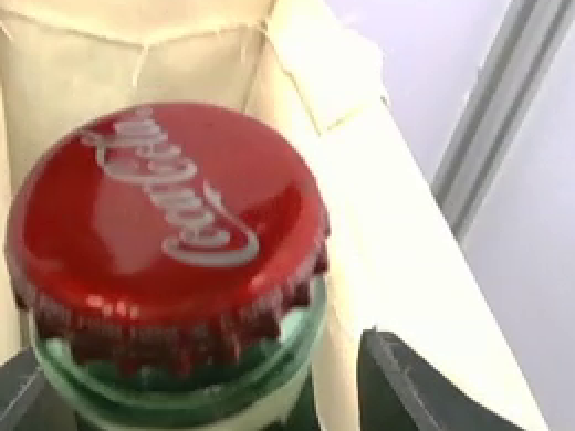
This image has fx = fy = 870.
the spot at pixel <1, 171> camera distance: 329 mm.
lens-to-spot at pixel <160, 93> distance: 374 mm.
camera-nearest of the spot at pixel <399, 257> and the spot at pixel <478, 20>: The spot at pixel <399, 257>.
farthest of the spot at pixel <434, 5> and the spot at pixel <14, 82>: The spot at pixel <434, 5>.
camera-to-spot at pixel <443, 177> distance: 650 mm.
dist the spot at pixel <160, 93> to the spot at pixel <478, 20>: 273 mm.
